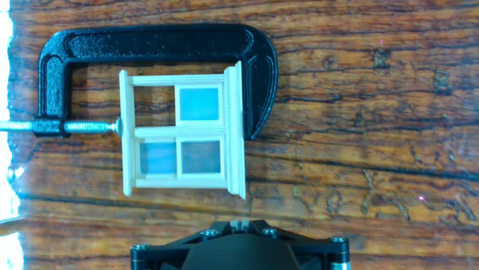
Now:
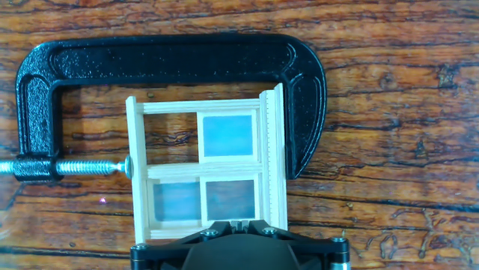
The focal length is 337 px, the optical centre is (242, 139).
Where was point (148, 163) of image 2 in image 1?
[136, 125]
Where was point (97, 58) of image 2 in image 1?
[100, 43]
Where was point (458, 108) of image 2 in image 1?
[391, 85]
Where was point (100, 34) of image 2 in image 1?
[104, 25]
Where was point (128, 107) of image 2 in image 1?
[120, 79]
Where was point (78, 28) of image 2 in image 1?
[87, 21]
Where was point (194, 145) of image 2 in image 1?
[173, 113]
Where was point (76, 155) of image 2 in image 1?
[81, 119]
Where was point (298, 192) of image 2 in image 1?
[257, 153]
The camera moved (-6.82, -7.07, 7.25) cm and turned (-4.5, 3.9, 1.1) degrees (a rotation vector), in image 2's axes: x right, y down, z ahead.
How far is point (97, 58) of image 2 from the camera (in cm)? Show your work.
Same point in image 1: (100, 43)
Lens distortion: small
Without the rotation = (100, 43) rotated by (4.5, -3.9, -1.1) degrees = (66, 13)
Shift in y = 13 - 58 = -45 px
Pixels from centre = 13 - 139 = -126 px
Depth = (focal length · move down - pixels from centre · move ahead) / shift = (337 · (-7.07) - (-126) · 7.25) / (-45) = (-2382.59 - (-913.5)) / (-45) = -1469.09 / (-45) = 32.6 cm
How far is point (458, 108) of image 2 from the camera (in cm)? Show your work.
Same point in image 1: (391, 85)
Lens distortion: small
Without the rotation = (391, 85) rotated by (4.5, -3.9, -1.1) degrees = (365, 57)
Shift in x = 365 - 458 = -93 px
Pixels from centre = 365 - 242 = 123 px
Depth = (focal length · move right - pixels from centre · move ahead) / shift = (337 · (-6.82) - 123 · 7.25) / (-93) = (-2298.34 - 891.75) / (-93) = -3190.09 / (-93) = 34.3 cm
